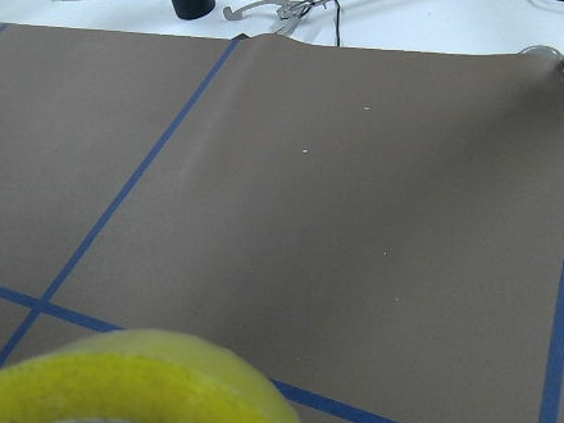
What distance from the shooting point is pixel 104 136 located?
64.9 cm

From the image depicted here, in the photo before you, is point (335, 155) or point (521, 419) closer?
point (521, 419)

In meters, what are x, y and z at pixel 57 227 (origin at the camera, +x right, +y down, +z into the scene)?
(-0.219, 0.016, 0.566)

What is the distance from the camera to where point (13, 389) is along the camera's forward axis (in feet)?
0.346

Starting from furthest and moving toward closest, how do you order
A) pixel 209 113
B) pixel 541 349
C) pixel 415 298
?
pixel 209 113
pixel 415 298
pixel 541 349

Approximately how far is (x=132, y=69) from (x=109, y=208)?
0.233 metres

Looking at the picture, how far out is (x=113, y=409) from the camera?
107 millimetres

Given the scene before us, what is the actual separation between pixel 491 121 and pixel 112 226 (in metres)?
0.364

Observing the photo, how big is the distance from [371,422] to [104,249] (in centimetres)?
28.6

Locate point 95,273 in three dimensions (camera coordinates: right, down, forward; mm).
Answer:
(-166, 55, 516)

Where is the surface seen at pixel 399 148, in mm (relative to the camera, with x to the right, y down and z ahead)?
(107, -58, 551)

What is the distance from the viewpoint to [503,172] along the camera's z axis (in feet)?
1.667

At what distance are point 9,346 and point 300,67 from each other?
411 mm

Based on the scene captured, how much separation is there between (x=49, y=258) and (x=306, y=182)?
249 millimetres

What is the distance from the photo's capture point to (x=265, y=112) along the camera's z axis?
62.2cm

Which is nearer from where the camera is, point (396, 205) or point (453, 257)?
point (453, 257)

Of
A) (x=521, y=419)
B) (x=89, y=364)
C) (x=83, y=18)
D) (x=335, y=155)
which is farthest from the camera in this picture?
(x=83, y=18)

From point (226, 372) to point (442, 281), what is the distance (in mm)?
357

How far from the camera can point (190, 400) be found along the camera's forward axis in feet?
0.350

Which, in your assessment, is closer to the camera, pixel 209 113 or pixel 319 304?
pixel 319 304

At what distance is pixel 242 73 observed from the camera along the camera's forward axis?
2.219ft

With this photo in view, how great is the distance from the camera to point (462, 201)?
495 millimetres

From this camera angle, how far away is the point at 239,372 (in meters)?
0.123
